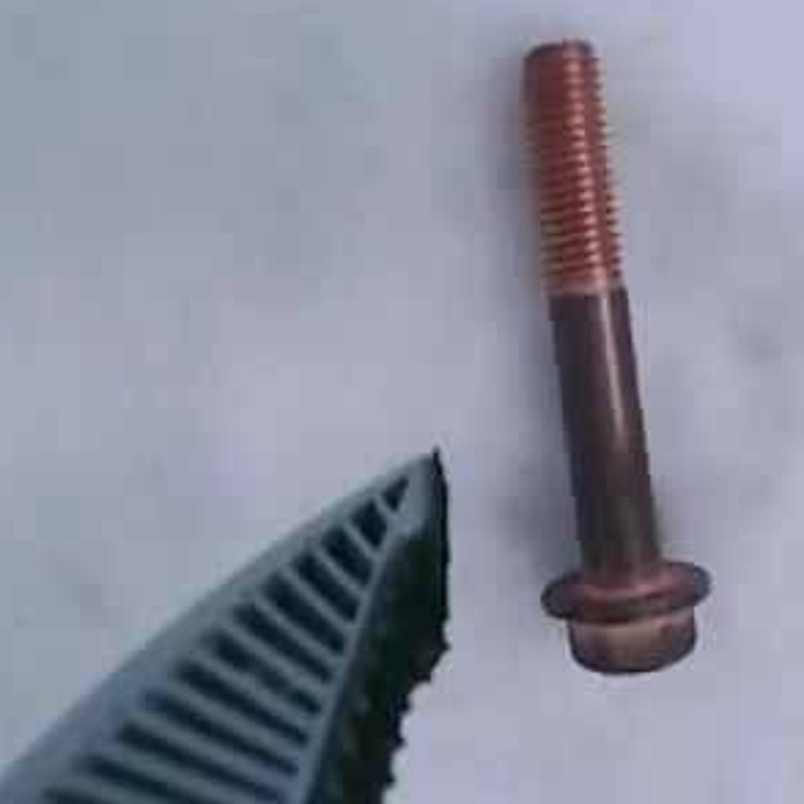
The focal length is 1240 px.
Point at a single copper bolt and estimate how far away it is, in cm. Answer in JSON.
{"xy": [602, 363], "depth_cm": 14.8}
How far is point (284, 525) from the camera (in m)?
0.156
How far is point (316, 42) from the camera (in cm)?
15.2
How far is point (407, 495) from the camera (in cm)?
11.8
